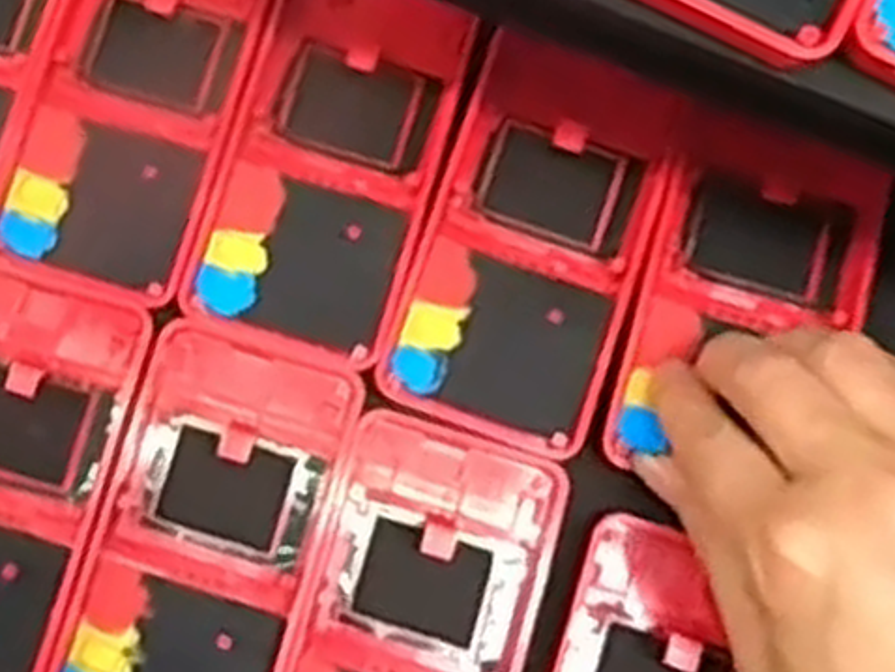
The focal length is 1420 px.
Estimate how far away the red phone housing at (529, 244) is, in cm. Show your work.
Edge pixels: (597, 59), (464, 430)
Actual size ≈ 11.6 cm
Size in pixels = √((597 − 464)² + (430 − 59)²) = 394 px
Depth = focal length × actual size / size in pixels = 1420 × 11.6 / 394 = 41.8 cm
